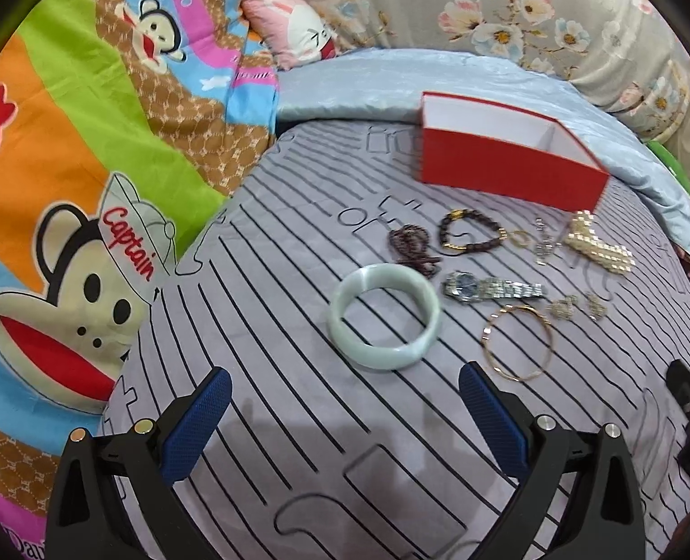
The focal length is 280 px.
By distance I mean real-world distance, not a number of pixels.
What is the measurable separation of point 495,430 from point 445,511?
80mm

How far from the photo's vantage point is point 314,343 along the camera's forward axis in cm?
17.7

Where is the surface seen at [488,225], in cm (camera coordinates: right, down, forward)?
(13.4, -5.2, 23.2)

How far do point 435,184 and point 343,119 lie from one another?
24.5 centimetres

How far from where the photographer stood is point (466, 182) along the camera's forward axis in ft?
0.87

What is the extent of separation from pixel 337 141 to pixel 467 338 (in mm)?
317

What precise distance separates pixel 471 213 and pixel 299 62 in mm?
855

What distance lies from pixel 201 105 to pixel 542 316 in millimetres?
524

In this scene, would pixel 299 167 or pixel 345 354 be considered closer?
pixel 345 354

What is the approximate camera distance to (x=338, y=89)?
44.6 centimetres

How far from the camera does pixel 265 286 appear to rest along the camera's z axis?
0.680ft

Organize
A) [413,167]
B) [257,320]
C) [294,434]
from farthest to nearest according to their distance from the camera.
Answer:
[413,167] → [257,320] → [294,434]

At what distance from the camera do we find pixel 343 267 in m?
0.21

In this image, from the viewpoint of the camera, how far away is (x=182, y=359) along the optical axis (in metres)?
0.17

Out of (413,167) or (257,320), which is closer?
(257,320)

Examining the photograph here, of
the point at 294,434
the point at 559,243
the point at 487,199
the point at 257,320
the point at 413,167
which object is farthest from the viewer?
the point at 413,167

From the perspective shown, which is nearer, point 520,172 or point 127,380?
point 127,380

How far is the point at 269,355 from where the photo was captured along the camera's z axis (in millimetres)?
173

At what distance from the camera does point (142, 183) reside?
22.1 centimetres

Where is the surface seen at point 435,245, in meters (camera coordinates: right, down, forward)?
(0.075, -0.029, 0.223)

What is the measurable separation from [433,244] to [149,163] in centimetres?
31.3

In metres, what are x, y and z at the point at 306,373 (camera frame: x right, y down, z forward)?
(-0.024, 0.058, 0.165)

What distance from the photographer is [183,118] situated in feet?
1.02
